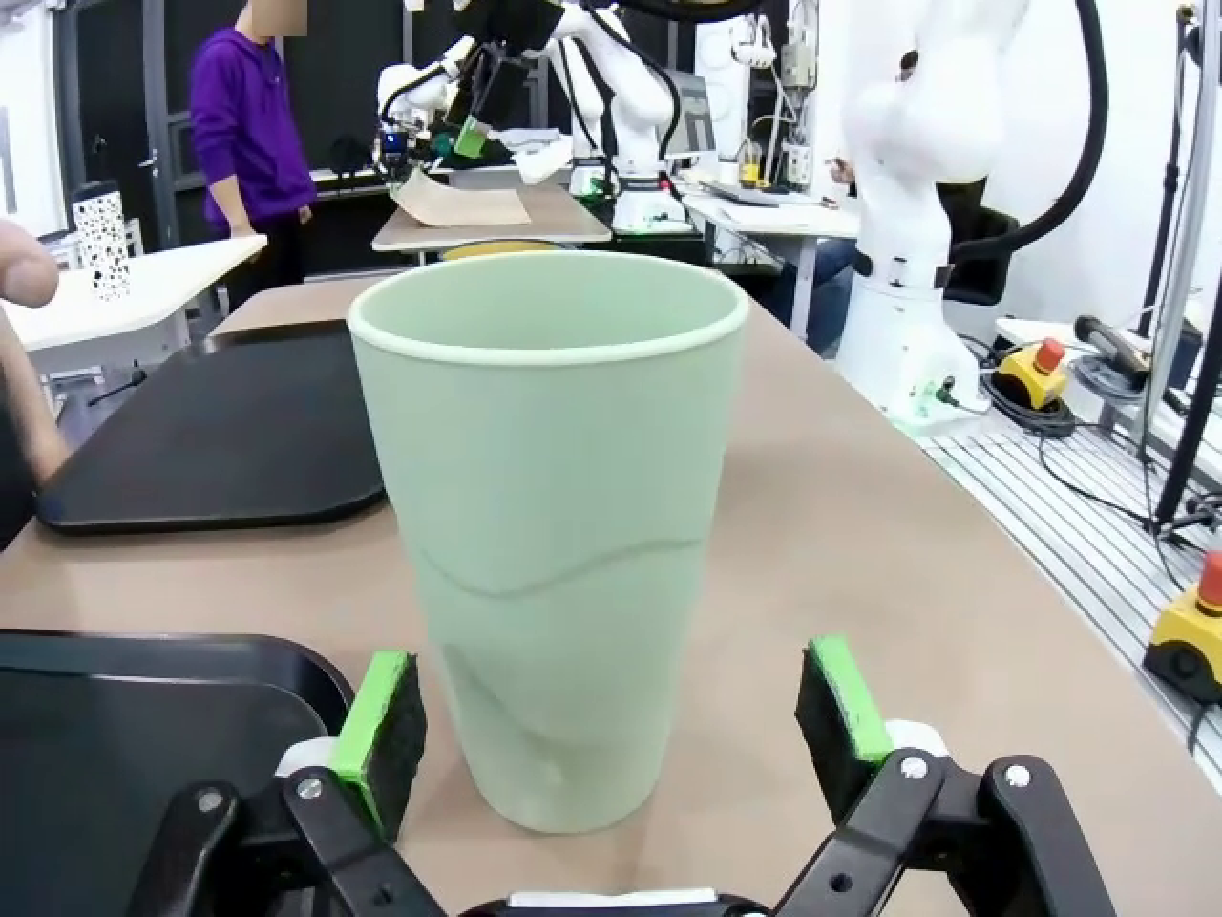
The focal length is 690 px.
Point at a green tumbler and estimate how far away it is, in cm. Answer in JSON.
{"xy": [550, 518], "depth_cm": 12.5}
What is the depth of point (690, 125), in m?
2.618
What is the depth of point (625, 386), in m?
0.116
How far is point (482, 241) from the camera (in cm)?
155.7
